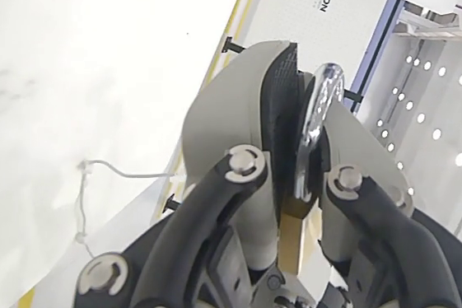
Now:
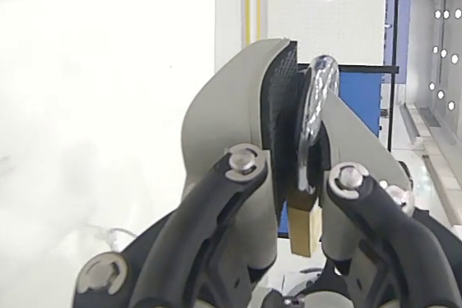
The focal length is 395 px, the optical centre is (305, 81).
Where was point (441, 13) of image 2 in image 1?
[412, 59]
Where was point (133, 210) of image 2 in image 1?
[108, 161]
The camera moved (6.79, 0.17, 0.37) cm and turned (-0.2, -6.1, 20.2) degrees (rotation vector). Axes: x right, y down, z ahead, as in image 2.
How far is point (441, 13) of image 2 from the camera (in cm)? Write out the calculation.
Same point in image 1: (412, 59)
Lens distortion: small
Corrected for the turn = (412, 59) rotated by (0.2, 6.1, -20.2) degrees = (443, 13)
Parallax in x = 443 - 441 = 2 px, too small to triangulate
Depth: about 1082.8 cm
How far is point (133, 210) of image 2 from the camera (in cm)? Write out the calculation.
Same point in image 1: (108, 161)
Lens distortion: small
Corrected for the turn = (108, 161) rotated by (0.2, 6.1, -20.2) degrees = (194, 210)
Parallax in x = 194 - 133 = 61 px
Pixels from centre = 194 - 305 = -111 px
Depth = (focal length * move right - pixels from centre * move ahead) / parallax = (395 * 6.79 - (-111) * 0.37) / 61 = (2682.05 - (-41.07)) / 61 = 2723.12 / 61 = 44.6 cm
